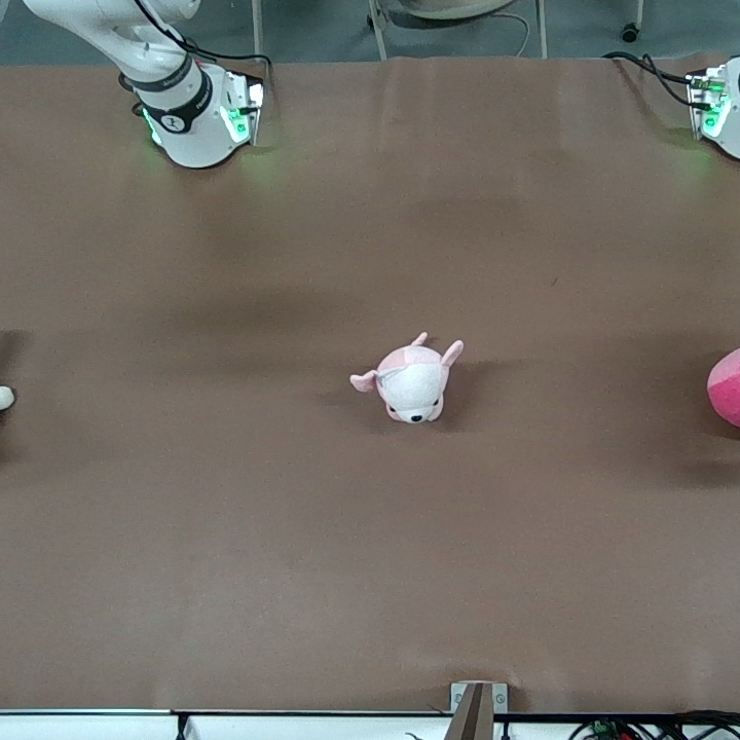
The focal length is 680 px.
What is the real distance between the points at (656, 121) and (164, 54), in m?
0.879
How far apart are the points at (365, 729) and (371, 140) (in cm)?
101.2
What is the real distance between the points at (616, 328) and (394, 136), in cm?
56.5
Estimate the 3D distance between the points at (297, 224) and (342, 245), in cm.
9.5
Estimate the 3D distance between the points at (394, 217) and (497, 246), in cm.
20.1
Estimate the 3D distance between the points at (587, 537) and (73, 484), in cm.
81.8
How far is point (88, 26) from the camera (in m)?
0.993
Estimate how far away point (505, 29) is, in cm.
247.3
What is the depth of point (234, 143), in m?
1.295
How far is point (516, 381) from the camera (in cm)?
113.2
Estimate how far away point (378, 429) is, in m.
1.109
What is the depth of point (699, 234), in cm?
122.2
